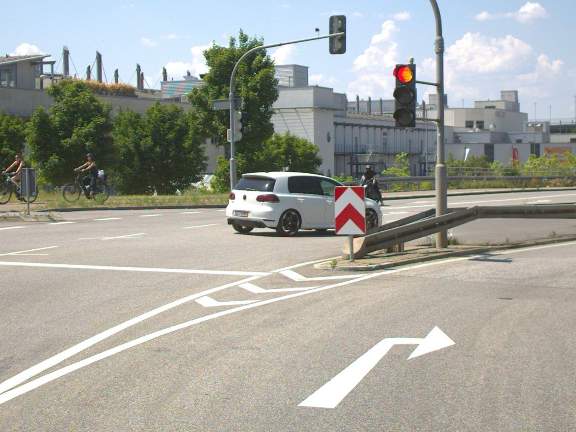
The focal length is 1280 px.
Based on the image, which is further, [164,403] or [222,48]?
[222,48]

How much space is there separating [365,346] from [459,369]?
1.35 meters

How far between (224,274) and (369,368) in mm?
8124

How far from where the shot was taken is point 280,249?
23943 millimetres

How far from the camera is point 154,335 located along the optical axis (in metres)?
11.7

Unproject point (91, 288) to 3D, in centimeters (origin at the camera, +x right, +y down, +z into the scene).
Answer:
(-243, 89, 1586)

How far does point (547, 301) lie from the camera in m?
16.1

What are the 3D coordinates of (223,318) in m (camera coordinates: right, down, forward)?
(-0.67, 1.06, 13.34)

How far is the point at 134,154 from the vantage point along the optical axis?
64813 mm

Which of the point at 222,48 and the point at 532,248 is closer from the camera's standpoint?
the point at 532,248

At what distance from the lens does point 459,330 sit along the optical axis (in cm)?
1288

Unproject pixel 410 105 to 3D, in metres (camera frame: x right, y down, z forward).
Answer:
(1.92, -1.73, 20.13)

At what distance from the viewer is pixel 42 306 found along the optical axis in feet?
45.3

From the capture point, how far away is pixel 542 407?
8.92 meters

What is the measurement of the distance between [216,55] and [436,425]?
5641 cm

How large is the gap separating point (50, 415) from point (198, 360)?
255cm

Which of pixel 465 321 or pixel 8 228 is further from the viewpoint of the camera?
pixel 8 228

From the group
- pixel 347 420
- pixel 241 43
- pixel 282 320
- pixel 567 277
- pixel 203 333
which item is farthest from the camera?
pixel 241 43

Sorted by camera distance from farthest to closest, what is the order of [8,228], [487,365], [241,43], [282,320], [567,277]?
[241,43] > [8,228] > [567,277] > [282,320] > [487,365]

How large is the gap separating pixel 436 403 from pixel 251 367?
74.7 inches

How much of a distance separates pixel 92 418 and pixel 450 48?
17.9 meters

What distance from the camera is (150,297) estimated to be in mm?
15010

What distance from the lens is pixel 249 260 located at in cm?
2078
